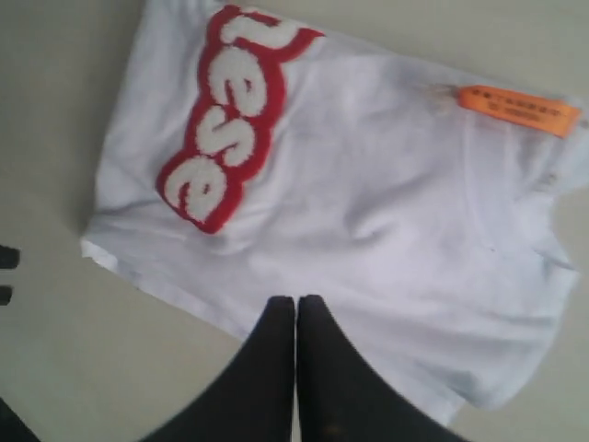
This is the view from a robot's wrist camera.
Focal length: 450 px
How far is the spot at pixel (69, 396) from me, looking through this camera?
41.6 cm
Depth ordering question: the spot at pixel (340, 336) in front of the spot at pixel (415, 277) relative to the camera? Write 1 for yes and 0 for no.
1
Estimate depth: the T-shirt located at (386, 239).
28.0 cm
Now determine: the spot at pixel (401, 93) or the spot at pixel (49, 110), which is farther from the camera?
The spot at pixel (49, 110)
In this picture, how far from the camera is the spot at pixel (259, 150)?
30.2 cm
